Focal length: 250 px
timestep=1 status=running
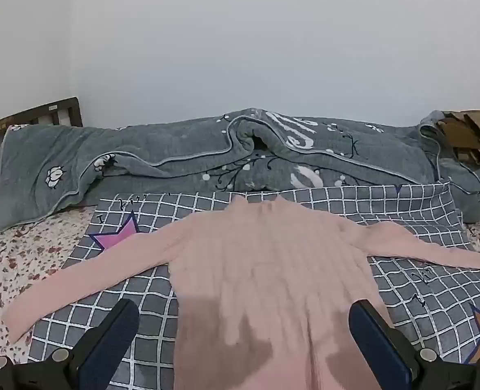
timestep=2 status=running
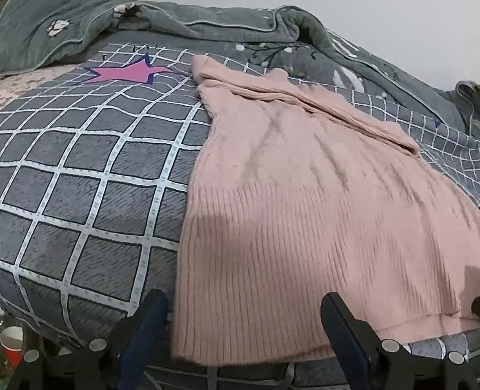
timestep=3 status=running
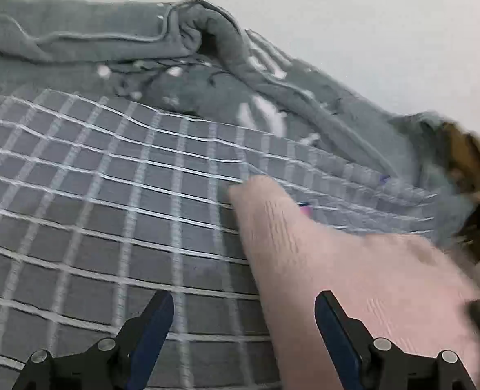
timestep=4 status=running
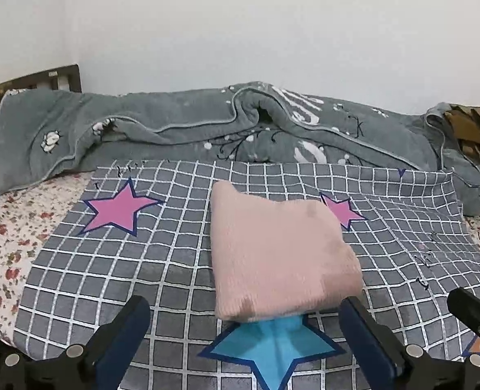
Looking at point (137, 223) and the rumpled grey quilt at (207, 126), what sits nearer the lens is point (137, 223).
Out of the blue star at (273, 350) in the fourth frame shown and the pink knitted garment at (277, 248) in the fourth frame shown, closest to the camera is the blue star.
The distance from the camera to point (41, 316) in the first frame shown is 29.7 centimetres.
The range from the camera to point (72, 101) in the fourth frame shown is 68.3 centimetres.
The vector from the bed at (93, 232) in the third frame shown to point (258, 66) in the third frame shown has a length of 38.0 centimetres.
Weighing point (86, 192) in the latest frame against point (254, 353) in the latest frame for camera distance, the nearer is point (254, 353) in the latest frame.
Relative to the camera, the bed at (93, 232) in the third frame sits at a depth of 17.7 centimetres.
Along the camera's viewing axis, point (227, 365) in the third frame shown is 13.9 centimetres out.
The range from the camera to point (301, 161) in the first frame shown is 68.0 centimetres.
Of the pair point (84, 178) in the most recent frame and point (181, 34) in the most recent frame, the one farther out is point (181, 34) in the most recent frame.
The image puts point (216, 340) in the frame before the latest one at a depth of 15.3 centimetres.
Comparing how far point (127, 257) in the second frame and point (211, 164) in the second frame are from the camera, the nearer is point (127, 257) in the second frame.
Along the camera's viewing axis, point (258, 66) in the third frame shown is 41.1 centimetres out.
